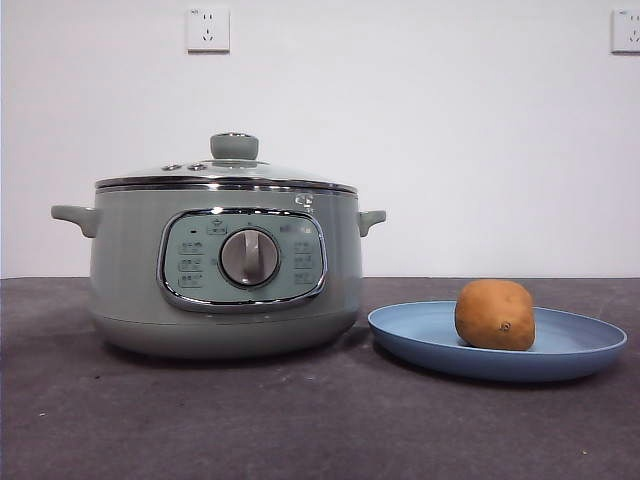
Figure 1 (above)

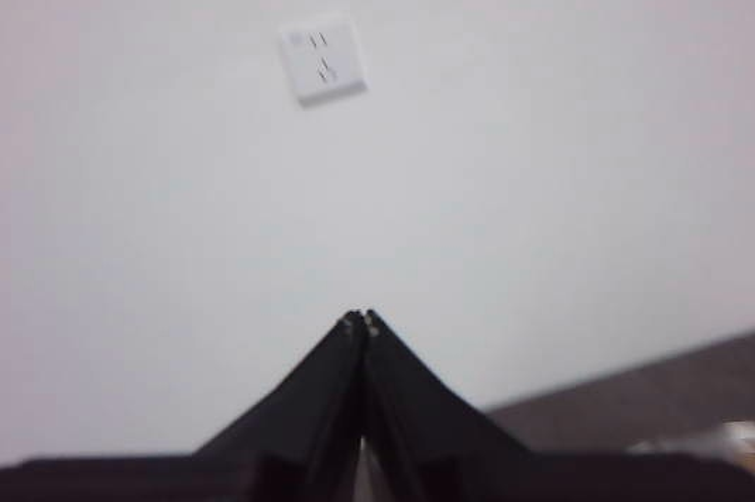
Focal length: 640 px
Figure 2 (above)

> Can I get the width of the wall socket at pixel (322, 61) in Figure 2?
10.1 cm
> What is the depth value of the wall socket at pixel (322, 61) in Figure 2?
83.1 cm
